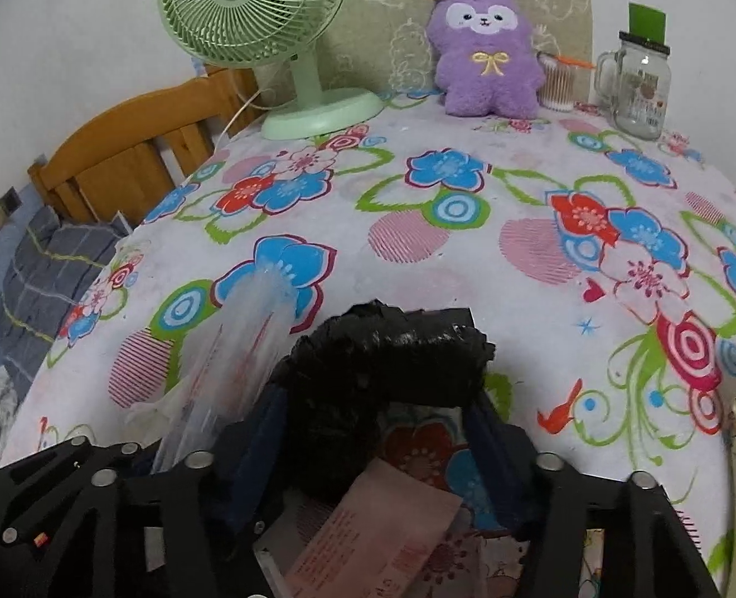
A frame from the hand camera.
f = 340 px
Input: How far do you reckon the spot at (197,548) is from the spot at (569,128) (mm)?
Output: ~461 millimeters
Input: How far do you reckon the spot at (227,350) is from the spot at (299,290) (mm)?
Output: ~94 millimeters
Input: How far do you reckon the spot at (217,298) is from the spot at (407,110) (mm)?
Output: ~346 millimeters
